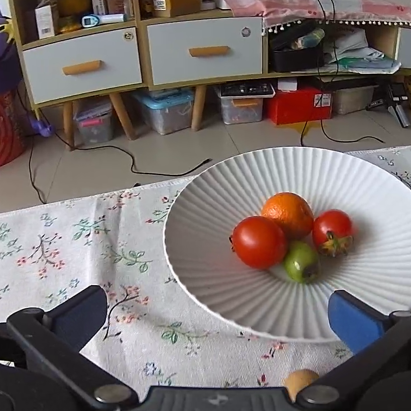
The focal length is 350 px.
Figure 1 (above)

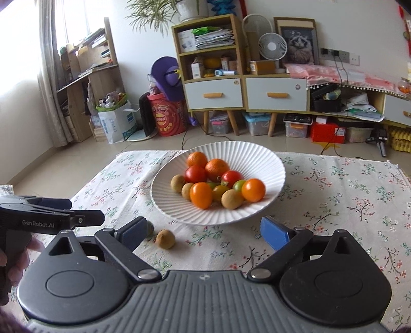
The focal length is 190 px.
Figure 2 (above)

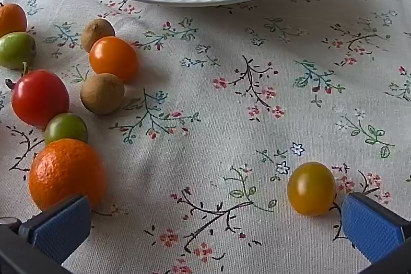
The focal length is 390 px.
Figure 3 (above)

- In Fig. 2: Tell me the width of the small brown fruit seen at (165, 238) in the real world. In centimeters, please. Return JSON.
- {"answer_cm": 2.7}
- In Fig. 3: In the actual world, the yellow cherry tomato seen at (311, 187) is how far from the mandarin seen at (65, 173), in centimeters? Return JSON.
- {"answer_cm": 13.0}
